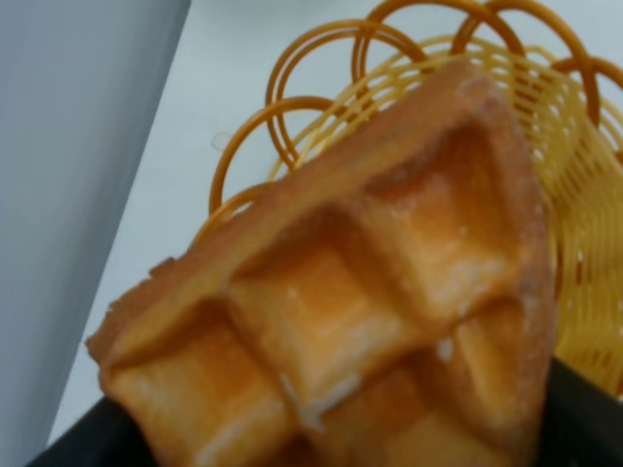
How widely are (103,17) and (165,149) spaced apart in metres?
0.049

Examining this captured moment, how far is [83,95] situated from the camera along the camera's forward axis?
202mm

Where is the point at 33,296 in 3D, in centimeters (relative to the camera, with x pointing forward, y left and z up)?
(22.4, 10.4, -2.5)

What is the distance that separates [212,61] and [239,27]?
0.015 m

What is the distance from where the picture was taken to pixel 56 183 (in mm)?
209

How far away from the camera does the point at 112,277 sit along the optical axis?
220 mm

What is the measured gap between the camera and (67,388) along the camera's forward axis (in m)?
0.237

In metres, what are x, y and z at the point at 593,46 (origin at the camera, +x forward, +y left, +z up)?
(0.160, -0.076, 0.049)

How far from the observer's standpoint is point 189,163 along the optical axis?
0.211m

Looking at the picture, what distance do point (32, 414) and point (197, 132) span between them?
0.135 metres

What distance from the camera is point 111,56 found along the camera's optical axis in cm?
20.3

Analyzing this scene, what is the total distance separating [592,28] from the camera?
0.159 m

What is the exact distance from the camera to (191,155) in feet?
0.693

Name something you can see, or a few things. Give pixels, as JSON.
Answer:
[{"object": "waffle", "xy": [360, 293]}]
